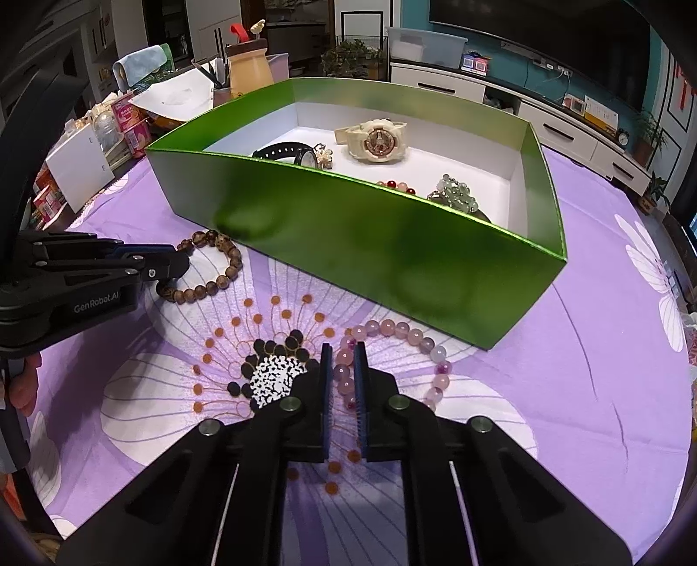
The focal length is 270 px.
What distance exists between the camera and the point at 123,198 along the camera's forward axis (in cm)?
24.5

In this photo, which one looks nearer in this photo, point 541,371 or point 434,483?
point 434,483

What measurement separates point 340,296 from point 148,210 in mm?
229

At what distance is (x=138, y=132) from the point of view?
1.005 ft

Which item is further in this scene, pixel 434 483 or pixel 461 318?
pixel 461 318

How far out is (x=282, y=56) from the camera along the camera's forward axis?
364 millimetres

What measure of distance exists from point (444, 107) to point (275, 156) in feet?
0.579

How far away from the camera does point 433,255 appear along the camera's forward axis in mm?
100

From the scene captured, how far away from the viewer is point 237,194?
0.135 meters

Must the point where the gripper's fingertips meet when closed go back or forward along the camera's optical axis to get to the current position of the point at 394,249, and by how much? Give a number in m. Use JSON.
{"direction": "back", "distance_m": 0.021}

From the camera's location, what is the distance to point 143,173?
11.02 inches

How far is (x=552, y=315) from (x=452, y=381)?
0.091 meters

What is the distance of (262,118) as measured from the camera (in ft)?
0.828

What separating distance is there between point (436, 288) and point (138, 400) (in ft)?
0.571

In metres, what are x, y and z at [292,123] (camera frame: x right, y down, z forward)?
(-0.067, -0.206, 0.297)

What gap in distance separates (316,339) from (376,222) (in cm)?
6.9

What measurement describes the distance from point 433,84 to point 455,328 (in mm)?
1749

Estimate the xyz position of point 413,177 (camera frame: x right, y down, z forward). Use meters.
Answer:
(0.062, -0.095, 0.224)

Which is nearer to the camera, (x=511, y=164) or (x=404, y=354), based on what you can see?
(x=404, y=354)

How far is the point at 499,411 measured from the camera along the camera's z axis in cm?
10.8

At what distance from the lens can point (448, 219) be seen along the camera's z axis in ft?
0.276

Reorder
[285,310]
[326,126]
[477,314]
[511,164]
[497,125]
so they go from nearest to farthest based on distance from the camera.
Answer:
[477,314]
[285,310]
[497,125]
[511,164]
[326,126]

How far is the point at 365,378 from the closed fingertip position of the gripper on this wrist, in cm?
3.6

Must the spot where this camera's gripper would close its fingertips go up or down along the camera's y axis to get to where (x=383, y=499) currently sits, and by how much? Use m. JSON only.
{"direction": "down", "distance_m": 0.058}

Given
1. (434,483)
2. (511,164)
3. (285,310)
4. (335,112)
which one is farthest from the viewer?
(335,112)

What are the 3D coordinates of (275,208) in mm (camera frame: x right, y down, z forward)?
(-34, -37, 128)

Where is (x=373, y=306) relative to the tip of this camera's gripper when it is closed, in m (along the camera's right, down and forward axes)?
(0.015, -0.023, 0.019)
